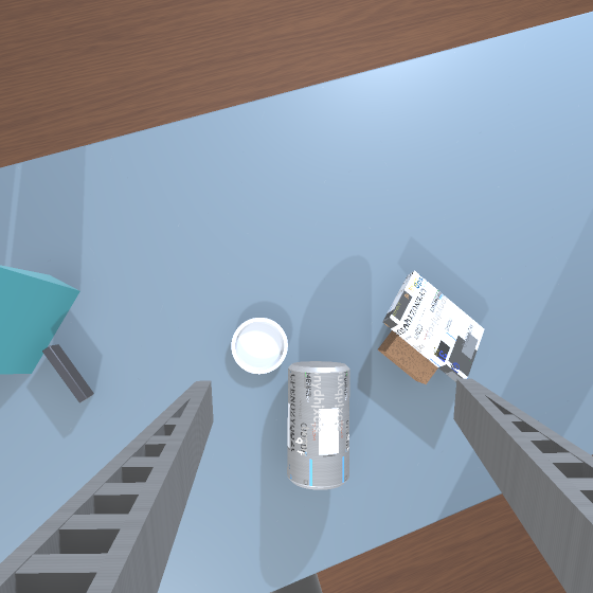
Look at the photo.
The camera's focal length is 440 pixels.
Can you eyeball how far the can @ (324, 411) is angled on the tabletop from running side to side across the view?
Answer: 89 deg.
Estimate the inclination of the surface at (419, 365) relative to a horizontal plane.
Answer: 0 deg.
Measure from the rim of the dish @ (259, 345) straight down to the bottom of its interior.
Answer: 7 mm.
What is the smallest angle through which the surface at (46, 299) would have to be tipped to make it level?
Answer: 75 deg.
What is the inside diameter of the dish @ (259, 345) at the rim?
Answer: 55 mm.
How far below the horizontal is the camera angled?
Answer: 82 deg.
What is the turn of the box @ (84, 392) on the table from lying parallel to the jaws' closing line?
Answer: 56 deg.
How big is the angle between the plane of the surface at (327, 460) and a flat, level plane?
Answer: 7 deg.
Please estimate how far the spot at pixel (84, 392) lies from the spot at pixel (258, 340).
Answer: 188 mm.
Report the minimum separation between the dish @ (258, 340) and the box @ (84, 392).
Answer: 153 mm.
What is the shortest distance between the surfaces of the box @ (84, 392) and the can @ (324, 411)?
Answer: 207 mm.
